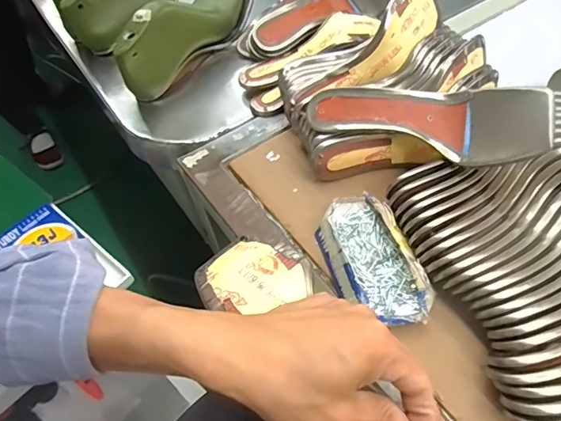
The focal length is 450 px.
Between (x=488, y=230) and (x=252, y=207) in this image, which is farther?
(x=252, y=207)

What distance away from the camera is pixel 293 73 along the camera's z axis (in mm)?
545

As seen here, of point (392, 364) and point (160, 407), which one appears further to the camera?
point (160, 407)

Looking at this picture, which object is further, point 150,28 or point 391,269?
point 150,28

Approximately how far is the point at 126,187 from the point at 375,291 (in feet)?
4.23

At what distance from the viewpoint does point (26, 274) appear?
0.809ft

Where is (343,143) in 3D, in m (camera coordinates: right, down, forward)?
(0.066, -0.069, 0.465)

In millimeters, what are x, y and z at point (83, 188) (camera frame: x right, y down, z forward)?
(-636, -71, 1506)

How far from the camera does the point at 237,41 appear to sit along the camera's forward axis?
2.227 ft

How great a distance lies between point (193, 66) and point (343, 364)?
0.55m

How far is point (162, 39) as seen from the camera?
57.8 centimetres

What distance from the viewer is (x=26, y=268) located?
24.8 centimetres

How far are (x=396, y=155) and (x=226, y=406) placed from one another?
1.189 ft

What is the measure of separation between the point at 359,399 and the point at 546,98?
291mm

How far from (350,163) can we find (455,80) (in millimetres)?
138

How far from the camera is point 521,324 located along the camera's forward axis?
0.33 metres

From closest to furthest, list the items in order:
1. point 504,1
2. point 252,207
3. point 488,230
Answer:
point 488,230
point 252,207
point 504,1

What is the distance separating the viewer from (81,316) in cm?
24.1

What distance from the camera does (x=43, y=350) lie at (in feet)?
0.79

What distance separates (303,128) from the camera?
0.49 m

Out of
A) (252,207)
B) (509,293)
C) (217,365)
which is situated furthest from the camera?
(252,207)

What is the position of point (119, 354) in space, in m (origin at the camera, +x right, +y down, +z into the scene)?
(-0.083, 0.075, 0.240)

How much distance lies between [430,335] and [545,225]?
0.460ft
